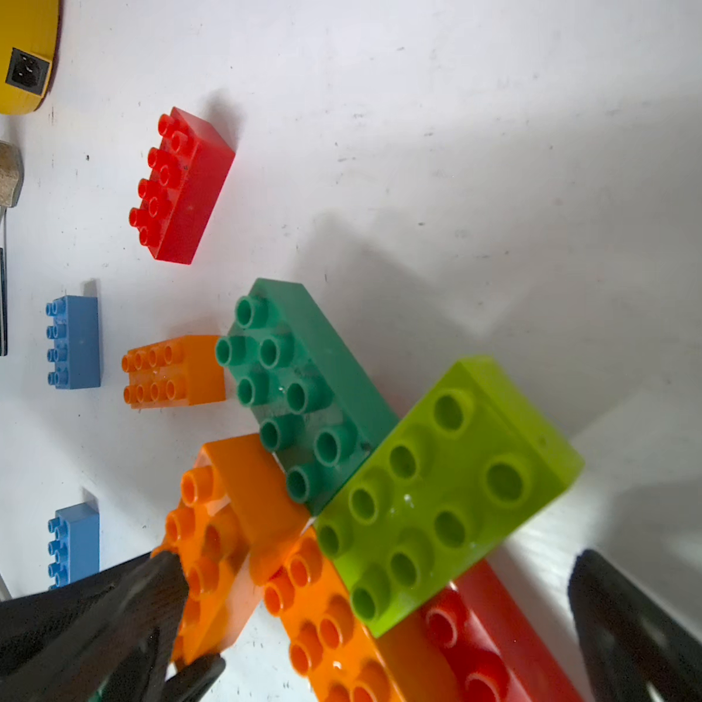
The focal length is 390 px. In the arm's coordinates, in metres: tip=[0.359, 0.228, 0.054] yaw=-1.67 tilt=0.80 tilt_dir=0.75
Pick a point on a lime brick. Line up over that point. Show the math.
Lime brick: pixel (445, 492)
Where the gripper would land: (378, 571)
Error right in the image ≈ 0.018 m
Error up in the image ≈ 0.021 m
Image right, in the arm's axes = (cos(yaw), sin(yaw)) = (cos(-1.67), sin(-1.67)) = (-0.099, -0.995)
Image up, in the arm's axes = (-sin(yaw), cos(yaw)) = (0.995, -0.099)
Move = error right × image right + error up × image up = 0.018 × (-0.099, -0.995) + 0.021 × (0.995, -0.099) = (0.019, -0.020) m
Goal = tip + move = (0.359, 0.228) + (0.019, -0.020) = (0.378, 0.208) m
Length of the move = √(0.019² + (-0.020)²) = 0.028 m
Lined up to begin with (within 0.02 m)? 0.028 ≥ 0.02, so no
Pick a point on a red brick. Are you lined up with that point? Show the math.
Red brick: pixel (480, 668)
Where the gripper would land: (378, 571)
Error right in the image ≈ 0.018 m
Error up in the image ≈ -0.023 m
Image right, in the arm's axes = (cos(yaw), sin(yaw)) = (cos(-1.67), sin(-1.67)) = (-0.099, -0.995)
Image up, in the arm's axes = (-sin(yaw), cos(yaw)) = (0.995, -0.099)
Move = error right × image right + error up × image up = 0.018 × (-0.099, -0.995) + (-0.023) × (0.995, -0.099) = (-0.025, -0.016) m
Goal = tip + move = (0.359, 0.228) + (-0.025, -0.016) = (0.334, 0.212) m
Length of the move = √((-0.025)² + (-0.016)²) = 0.030 m
Lined up (within 0.02 m)? 0.030 ≥ 0.02, so no
